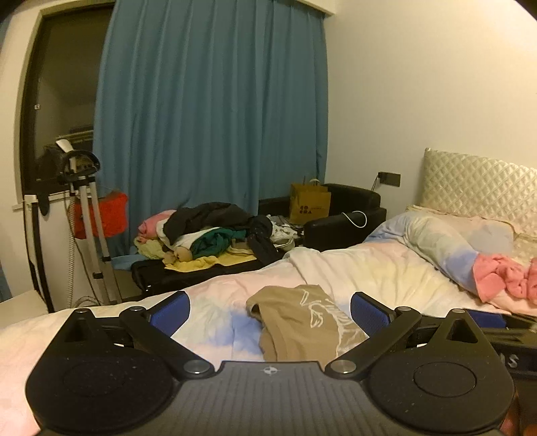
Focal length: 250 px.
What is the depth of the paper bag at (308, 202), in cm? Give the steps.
Actual span ~ 28.7 cm
Opposite edges: (290, 202), (330, 203)
Apparent span = sqrt((330 - 290)**2 + (203 - 202)**2) = 40 px
Distance = focal length * actual span / apparent span = 250 * 28.7 / 40 = 179.4 cm
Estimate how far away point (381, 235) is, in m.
1.137
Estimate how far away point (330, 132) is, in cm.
198.3
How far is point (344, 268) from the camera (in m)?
0.761
